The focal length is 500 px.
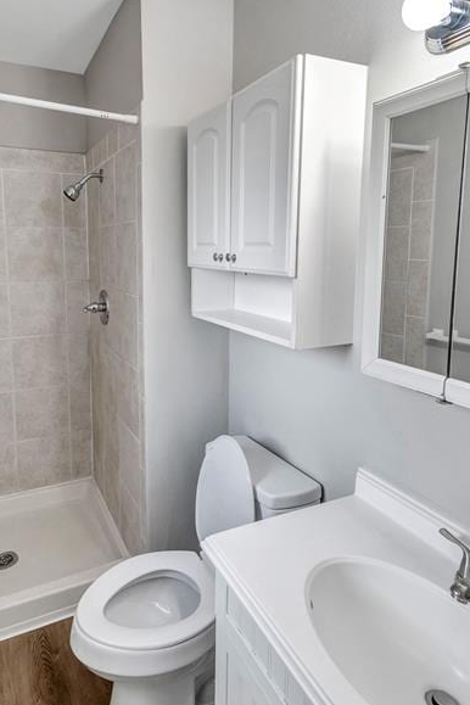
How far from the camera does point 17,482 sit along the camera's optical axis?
2.81 m

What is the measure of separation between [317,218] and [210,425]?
3.57ft

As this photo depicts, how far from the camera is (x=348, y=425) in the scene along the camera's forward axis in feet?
4.58

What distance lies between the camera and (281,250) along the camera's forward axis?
1.28m

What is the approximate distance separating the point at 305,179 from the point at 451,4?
17.2 inches

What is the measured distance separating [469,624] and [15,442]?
8.13ft

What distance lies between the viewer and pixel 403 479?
48.2 inches

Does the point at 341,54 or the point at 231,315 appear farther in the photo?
the point at 231,315

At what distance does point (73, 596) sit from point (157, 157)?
1.79 m

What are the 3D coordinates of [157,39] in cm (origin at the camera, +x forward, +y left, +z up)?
(174, 27, 109)

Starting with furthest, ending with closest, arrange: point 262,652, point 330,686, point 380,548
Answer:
point 380,548 > point 262,652 > point 330,686

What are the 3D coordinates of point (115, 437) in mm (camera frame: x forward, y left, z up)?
(2454, 588, -418)

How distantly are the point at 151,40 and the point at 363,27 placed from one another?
0.82m

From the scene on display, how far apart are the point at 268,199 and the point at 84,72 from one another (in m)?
1.87

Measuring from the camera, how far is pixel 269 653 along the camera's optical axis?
920 millimetres

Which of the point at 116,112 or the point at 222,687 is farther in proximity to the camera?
the point at 116,112

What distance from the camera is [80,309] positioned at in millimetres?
2825

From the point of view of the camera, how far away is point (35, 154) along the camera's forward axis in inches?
102

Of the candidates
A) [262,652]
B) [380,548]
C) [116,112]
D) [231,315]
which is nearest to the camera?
[262,652]

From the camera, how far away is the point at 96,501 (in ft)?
9.37

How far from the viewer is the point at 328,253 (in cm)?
129

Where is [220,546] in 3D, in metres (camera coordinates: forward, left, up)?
(1.12, 0.03, -0.43)

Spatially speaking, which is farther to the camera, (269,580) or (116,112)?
(116,112)
